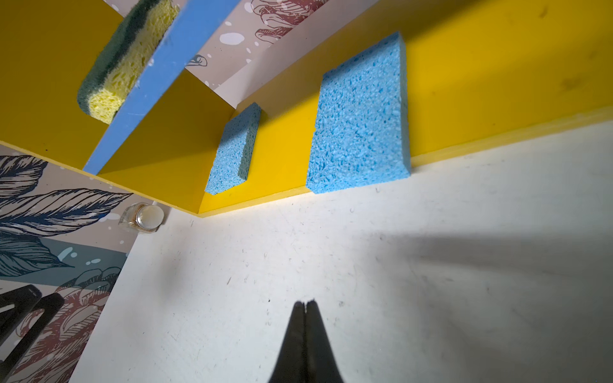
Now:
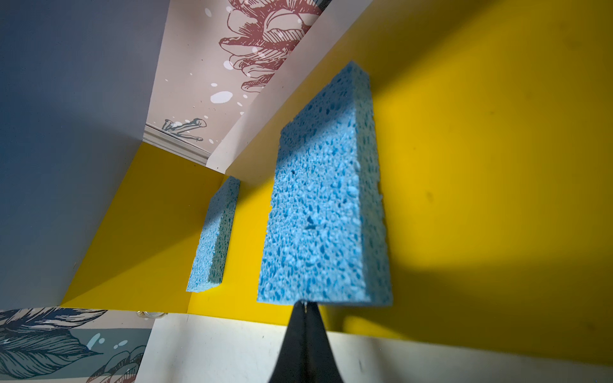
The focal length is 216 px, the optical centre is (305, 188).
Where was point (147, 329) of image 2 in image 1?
[123, 252]
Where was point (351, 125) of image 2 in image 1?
[391, 53]
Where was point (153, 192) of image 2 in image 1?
[176, 103]
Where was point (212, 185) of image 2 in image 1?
[224, 114]
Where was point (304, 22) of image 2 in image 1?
out of view
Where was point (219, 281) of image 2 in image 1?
[245, 178]
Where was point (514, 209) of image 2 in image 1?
[473, 92]
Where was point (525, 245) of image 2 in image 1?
[474, 105]
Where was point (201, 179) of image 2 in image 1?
[216, 107]
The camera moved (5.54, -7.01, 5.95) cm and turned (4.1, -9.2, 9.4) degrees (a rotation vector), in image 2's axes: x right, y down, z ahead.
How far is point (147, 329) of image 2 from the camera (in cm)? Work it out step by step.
In image 1: (123, 252)
Lens distortion: small, but non-square pixels can throw off triangulation
Estimated depth ≈ 54.6 cm
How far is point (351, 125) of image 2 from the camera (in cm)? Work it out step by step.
In image 1: (391, 53)
Lens distortion: small, but non-square pixels can throw off triangulation
Estimated depth ≈ 10.2 cm
